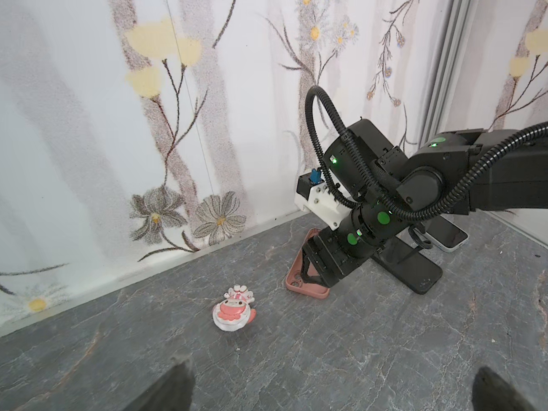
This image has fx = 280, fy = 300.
Question: the depth at the spot at (200, 326)?
Answer: 43.4 centimeters

Question: Estimate depth: the spot at (121, 99).
Answer: 44.2 centimeters

Question: Depth of the spot at (242, 354) from the viewer?
Answer: 39.1 centimeters

Question: Which one is closer to the lens, the spot at (309, 240) or the spot at (361, 93), in this image?
Answer: the spot at (309, 240)

Question: Using depth, how far is the spot at (121, 99) from the spot at (82, 103)?
Answer: 4.3 centimeters

